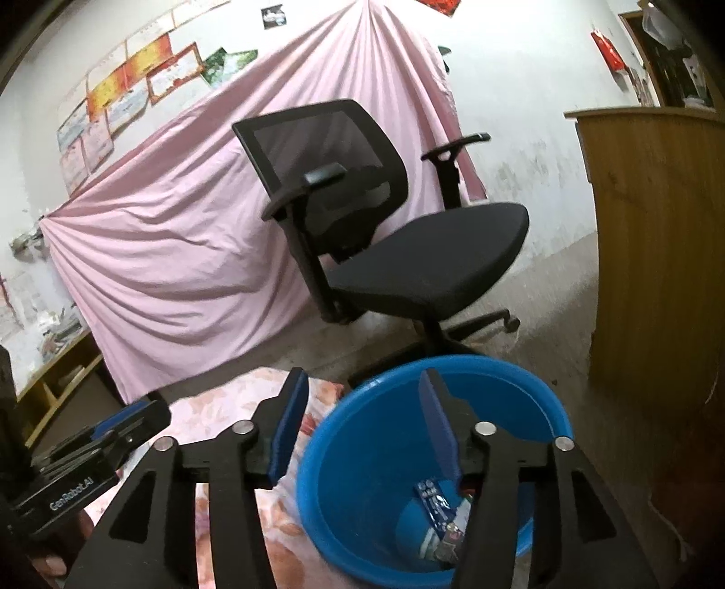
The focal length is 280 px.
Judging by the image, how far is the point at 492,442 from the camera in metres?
0.065

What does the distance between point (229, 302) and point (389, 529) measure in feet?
3.118

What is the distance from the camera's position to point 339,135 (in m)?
0.728

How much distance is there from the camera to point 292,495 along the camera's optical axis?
0.688ft

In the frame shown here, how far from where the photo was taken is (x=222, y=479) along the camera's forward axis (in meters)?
0.053

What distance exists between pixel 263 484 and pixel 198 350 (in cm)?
118.2

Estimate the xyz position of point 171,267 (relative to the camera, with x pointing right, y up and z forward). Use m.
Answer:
(-0.746, 0.141, 0.913)

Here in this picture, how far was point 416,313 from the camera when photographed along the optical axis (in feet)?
1.363

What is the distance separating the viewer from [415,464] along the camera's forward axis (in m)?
0.379

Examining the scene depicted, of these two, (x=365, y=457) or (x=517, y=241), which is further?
(x=517, y=241)

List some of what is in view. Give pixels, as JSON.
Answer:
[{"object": "wooden cabinet", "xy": [656, 253]}]

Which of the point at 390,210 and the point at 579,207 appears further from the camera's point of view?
the point at 579,207

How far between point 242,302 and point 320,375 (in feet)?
1.510

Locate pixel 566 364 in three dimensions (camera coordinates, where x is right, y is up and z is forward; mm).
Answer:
(667, -201, 703)

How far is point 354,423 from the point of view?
0.316m

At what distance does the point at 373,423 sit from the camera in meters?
0.331

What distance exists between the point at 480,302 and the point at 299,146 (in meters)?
0.972

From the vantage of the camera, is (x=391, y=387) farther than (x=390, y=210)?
No
